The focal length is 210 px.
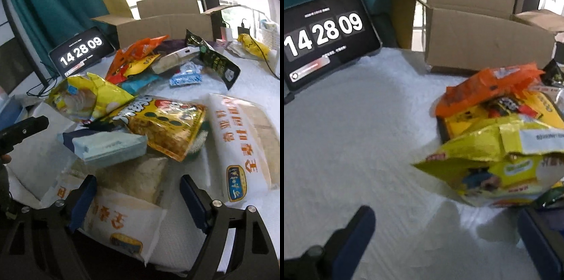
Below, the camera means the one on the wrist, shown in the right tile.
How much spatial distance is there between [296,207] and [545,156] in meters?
0.216

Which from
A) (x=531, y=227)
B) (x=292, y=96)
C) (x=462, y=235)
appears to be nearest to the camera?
(x=531, y=227)

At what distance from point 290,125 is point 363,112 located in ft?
0.368

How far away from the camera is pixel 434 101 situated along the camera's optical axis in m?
0.316

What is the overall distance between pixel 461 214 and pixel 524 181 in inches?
2.64

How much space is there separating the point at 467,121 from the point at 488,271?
17.2 centimetres

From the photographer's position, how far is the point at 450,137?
0.239 m

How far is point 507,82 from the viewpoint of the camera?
24.2cm

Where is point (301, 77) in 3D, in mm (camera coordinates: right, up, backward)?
(-232, 120, -331)

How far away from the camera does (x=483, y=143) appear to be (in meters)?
0.133

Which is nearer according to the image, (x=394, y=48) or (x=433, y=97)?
(x=433, y=97)

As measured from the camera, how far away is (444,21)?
1.065 feet

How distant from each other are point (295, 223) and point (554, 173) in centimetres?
22.1

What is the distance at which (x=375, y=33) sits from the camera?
448 millimetres

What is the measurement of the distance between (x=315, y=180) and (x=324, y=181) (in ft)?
0.036

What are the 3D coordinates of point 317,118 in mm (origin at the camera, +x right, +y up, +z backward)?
(-154, 33, -271)

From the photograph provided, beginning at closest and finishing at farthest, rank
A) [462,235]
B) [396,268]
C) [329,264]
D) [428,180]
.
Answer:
[329,264], [396,268], [462,235], [428,180]

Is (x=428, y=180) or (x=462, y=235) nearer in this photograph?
(x=462, y=235)

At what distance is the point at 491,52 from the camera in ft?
1.158

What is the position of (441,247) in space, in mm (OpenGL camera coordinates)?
(12, -86, -151)

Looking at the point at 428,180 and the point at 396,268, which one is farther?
the point at 428,180

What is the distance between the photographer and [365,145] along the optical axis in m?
0.235

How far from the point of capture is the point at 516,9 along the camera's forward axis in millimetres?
529
